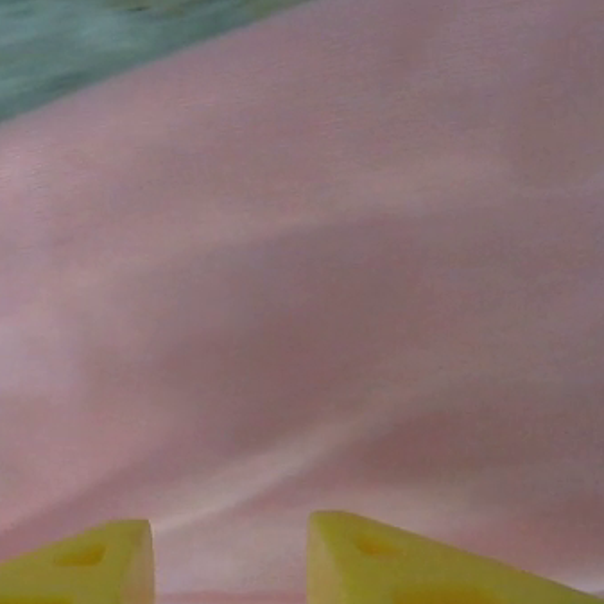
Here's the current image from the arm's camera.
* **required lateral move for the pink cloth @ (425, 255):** Right
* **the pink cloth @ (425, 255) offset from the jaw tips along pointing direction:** 1 inch
